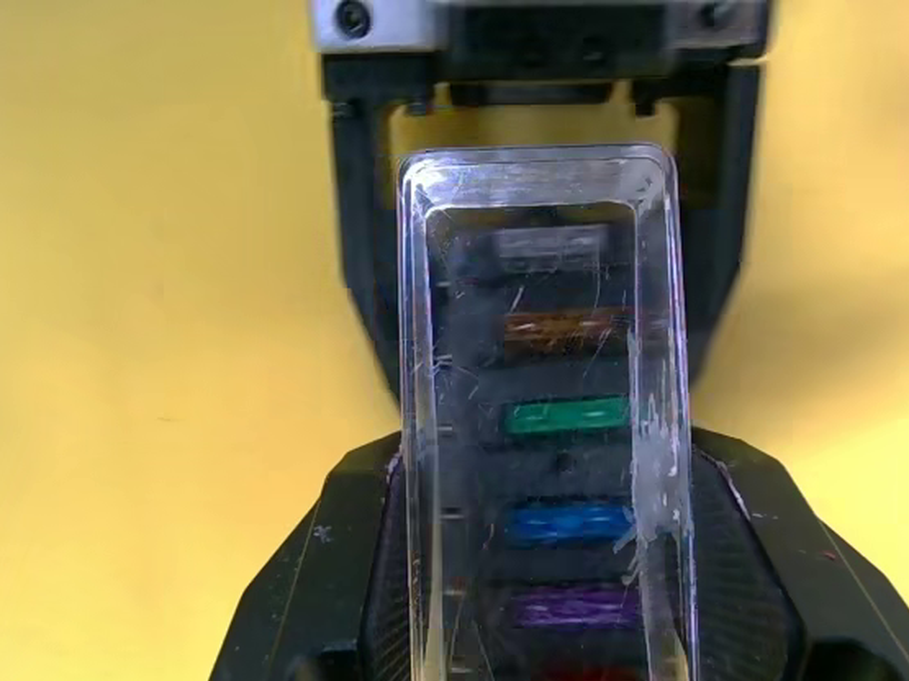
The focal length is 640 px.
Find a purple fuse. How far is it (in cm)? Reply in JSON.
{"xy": [546, 606], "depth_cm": 9.5}
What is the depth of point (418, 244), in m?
0.095
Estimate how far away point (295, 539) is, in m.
0.069
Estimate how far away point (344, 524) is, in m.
0.070
